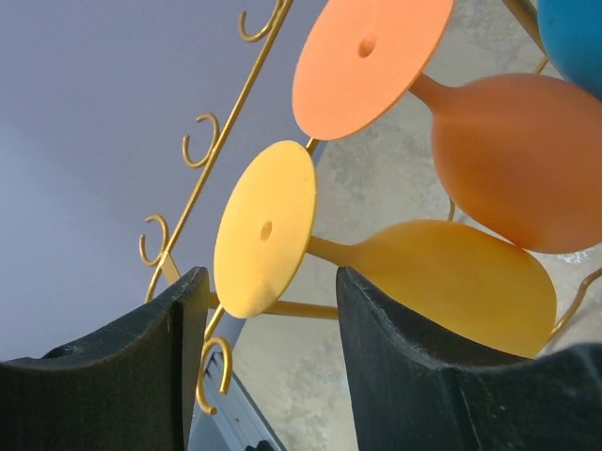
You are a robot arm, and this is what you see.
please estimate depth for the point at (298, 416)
58.5cm
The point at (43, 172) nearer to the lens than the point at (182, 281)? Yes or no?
no
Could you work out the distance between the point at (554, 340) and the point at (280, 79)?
46.6cm
